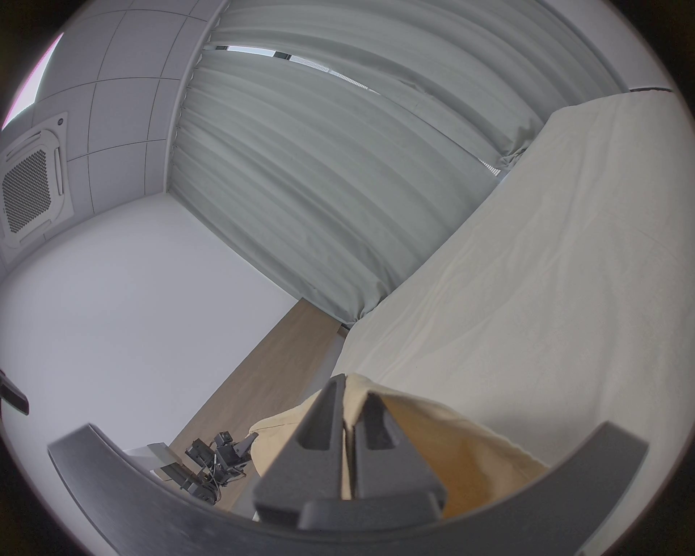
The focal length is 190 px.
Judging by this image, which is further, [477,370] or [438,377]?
[438,377]

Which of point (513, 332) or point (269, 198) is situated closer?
point (513, 332)

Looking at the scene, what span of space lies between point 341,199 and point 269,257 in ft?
2.51

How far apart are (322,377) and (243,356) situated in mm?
521

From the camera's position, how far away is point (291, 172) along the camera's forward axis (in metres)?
1.05

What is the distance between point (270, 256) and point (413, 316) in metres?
1.19

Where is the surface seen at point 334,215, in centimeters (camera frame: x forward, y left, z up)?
(114.4, 8.0, 39.8)

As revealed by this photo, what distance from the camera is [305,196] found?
112.9 cm

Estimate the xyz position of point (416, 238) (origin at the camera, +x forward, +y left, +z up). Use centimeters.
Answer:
(103.1, -40.2, 23.4)

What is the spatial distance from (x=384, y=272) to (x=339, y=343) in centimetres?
64.0

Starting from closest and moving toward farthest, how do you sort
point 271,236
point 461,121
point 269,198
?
point 461,121 < point 269,198 < point 271,236

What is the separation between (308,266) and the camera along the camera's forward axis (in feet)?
4.53

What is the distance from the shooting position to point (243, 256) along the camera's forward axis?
5.009 feet

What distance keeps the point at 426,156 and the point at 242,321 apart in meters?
1.51

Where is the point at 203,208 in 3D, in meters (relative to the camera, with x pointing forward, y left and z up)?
(1.411, 1.327, 0.650)

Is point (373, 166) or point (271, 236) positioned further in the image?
point (271, 236)

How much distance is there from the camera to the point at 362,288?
132.0 centimetres

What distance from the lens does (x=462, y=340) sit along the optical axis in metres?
0.40

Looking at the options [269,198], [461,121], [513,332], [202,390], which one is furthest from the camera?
[269,198]

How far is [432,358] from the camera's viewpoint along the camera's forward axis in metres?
0.46

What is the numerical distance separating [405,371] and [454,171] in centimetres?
94.0

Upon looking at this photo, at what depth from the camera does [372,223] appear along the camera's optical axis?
1082 millimetres

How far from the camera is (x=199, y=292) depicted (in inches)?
45.19
